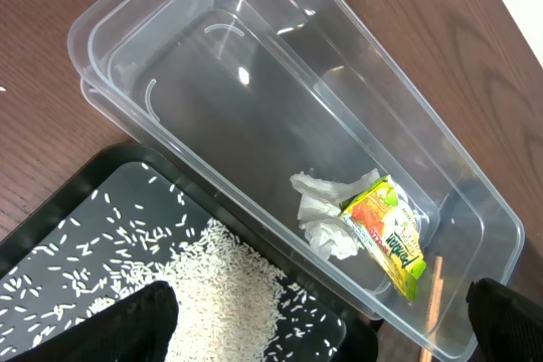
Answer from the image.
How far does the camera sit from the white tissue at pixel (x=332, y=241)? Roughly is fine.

It's about 26 cm away.

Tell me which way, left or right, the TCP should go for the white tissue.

Looks like right.

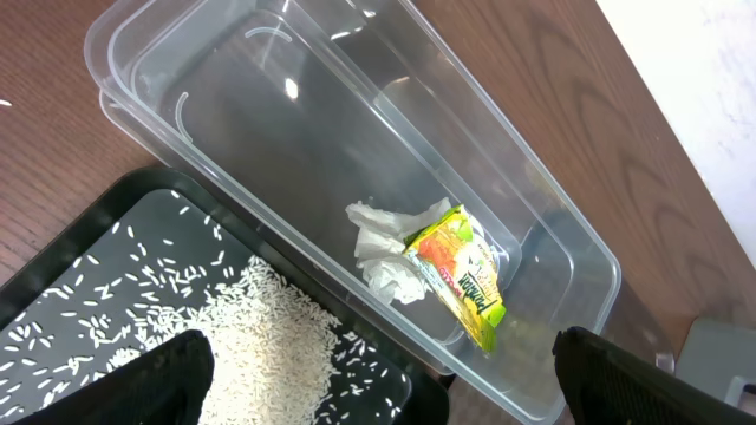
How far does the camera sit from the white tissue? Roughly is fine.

It's about 26 cm away.

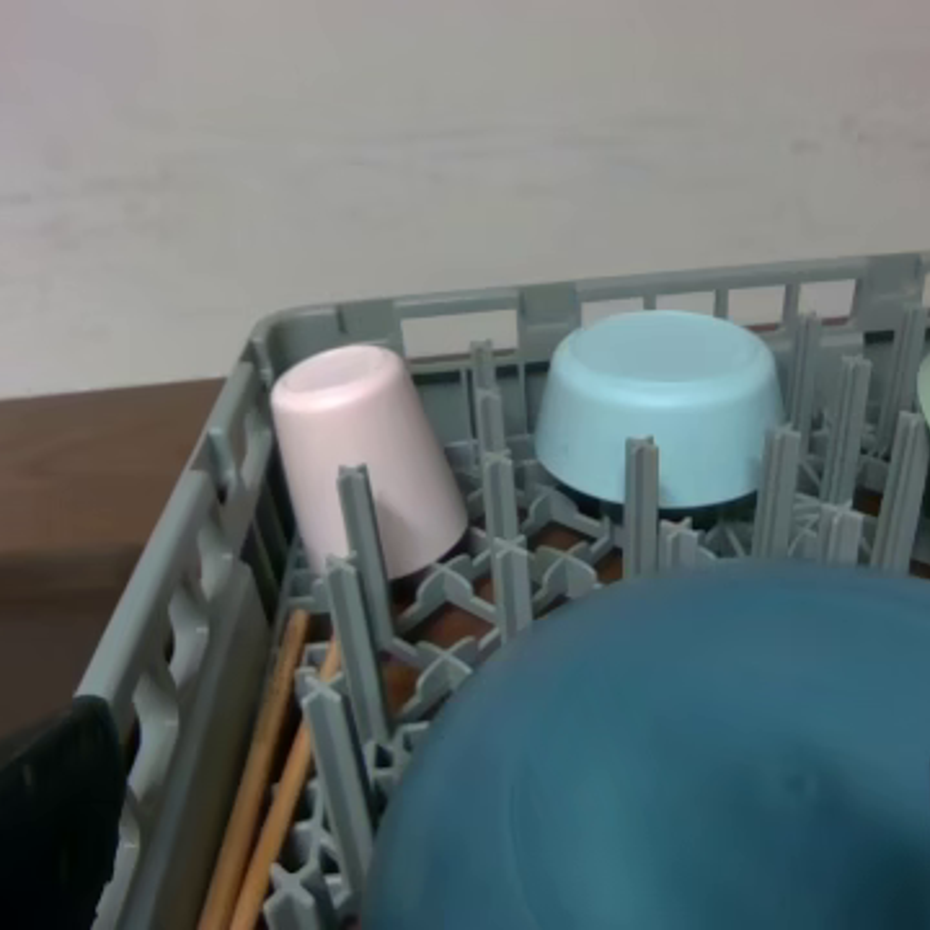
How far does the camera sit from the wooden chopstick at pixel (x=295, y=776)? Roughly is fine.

It's about 27 cm away.

